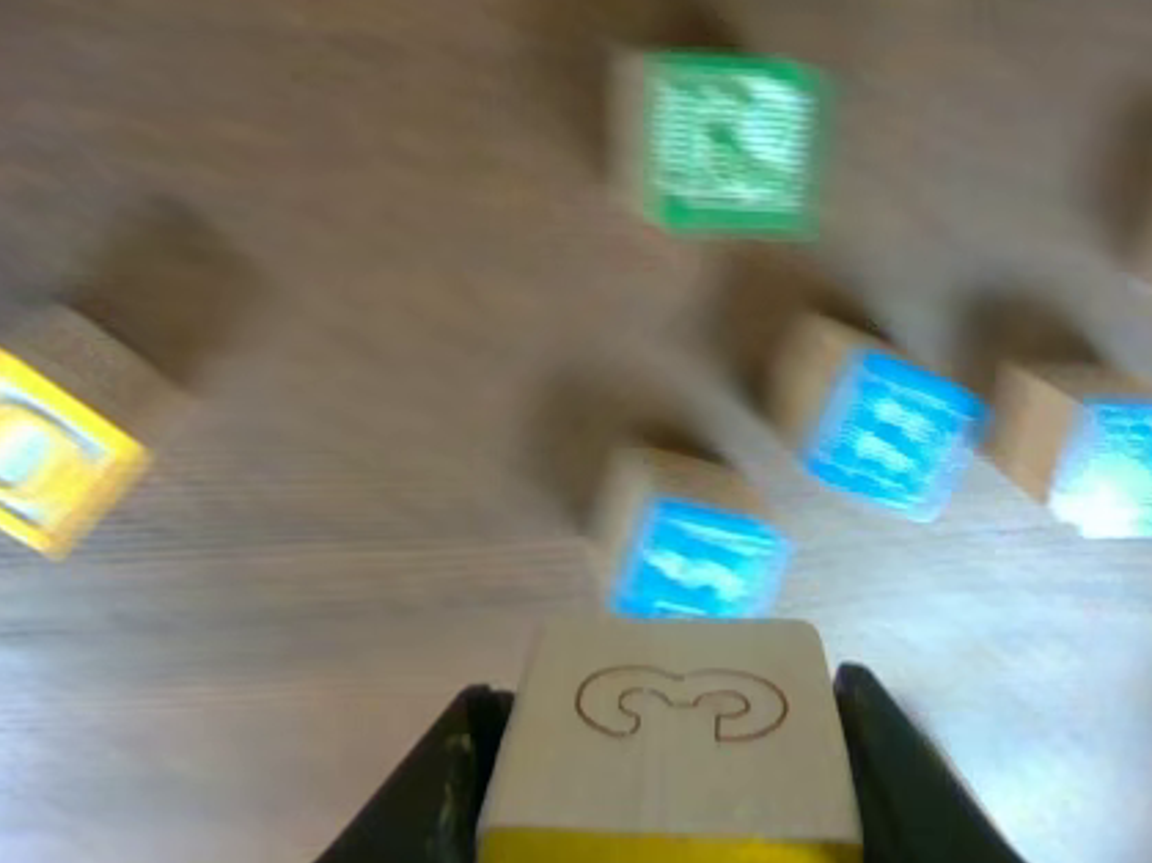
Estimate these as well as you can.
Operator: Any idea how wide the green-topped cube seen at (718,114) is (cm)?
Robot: 3.1 cm
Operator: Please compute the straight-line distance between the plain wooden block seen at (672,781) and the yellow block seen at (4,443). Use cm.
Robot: I'd say 14.7 cm.
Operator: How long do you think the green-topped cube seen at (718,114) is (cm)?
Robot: My estimate is 4.6 cm.
